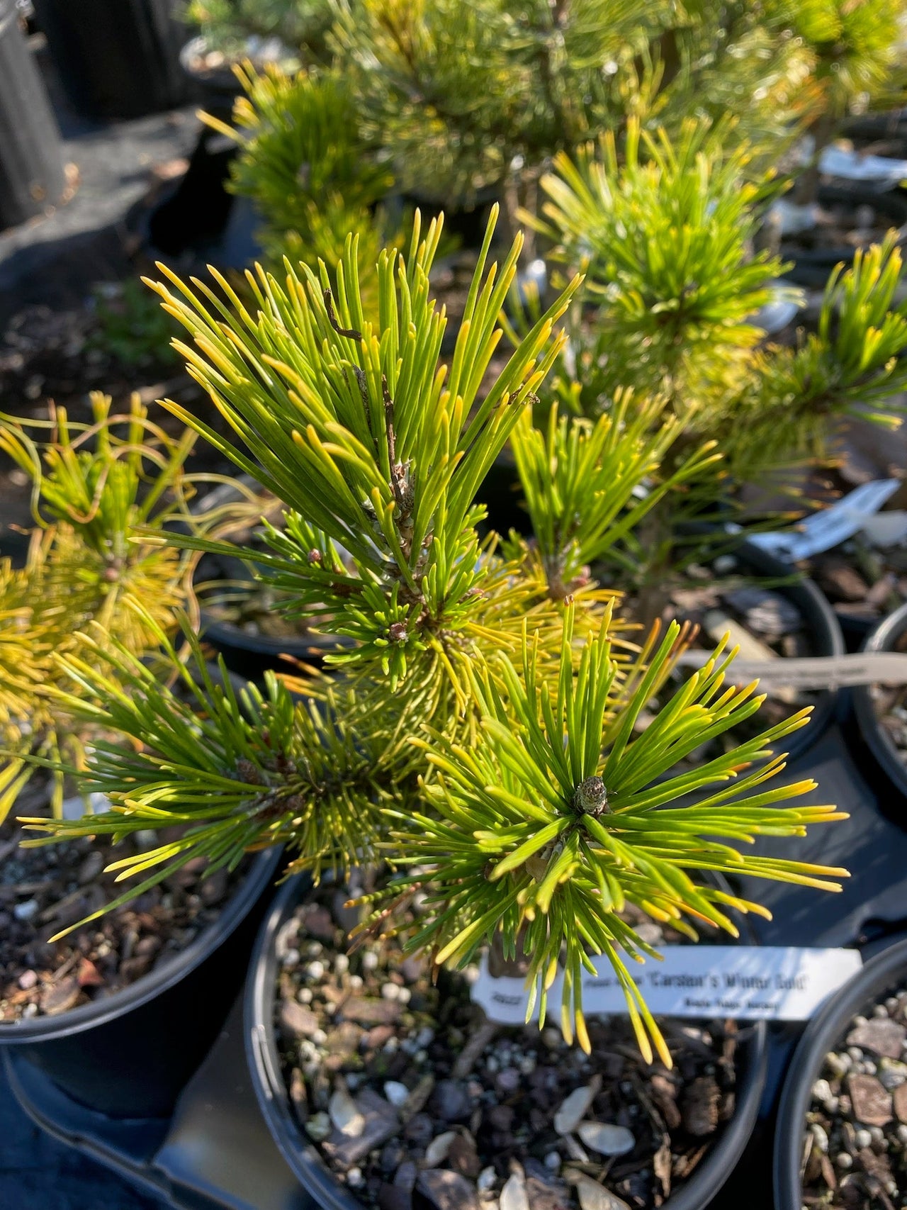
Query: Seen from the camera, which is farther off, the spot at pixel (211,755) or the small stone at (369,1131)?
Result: The small stone at (369,1131)
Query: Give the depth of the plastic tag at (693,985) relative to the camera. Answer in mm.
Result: Roughly 290 mm
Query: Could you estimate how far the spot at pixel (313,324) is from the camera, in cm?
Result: Roughly 19.5 cm
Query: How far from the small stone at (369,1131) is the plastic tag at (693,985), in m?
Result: Roughly 0.094 m
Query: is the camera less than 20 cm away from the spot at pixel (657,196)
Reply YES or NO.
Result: NO
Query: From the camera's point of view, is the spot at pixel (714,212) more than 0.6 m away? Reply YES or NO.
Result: NO
